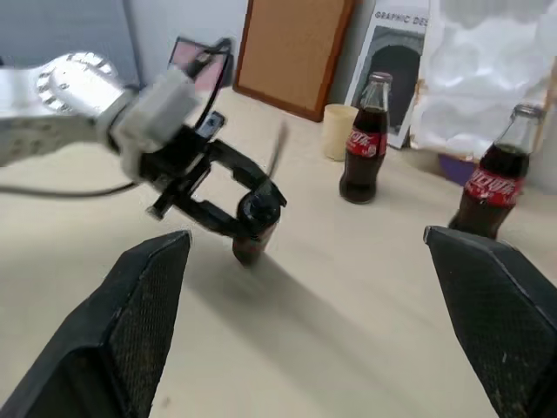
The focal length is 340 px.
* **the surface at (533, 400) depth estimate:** 6.1 centimetres
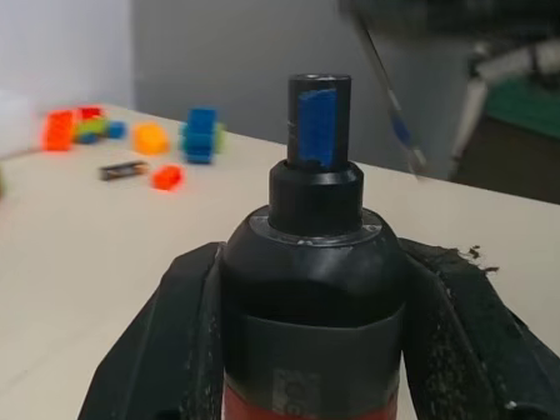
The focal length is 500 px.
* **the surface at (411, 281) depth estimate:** 8.3 centimetres
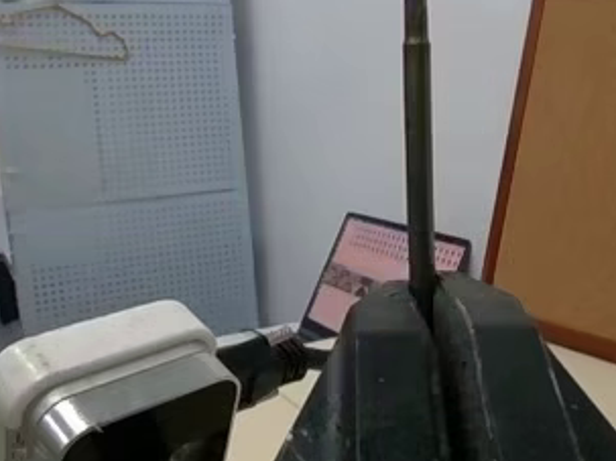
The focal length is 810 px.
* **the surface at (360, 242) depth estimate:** 130.9 centimetres
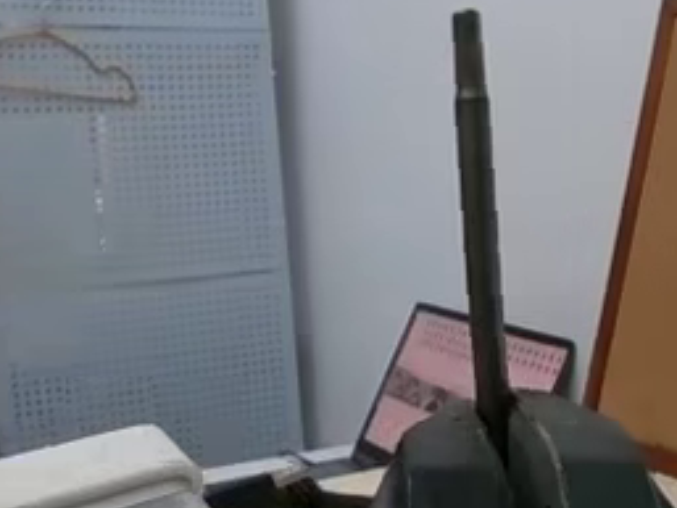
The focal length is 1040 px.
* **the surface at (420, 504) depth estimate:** 7.5 centimetres
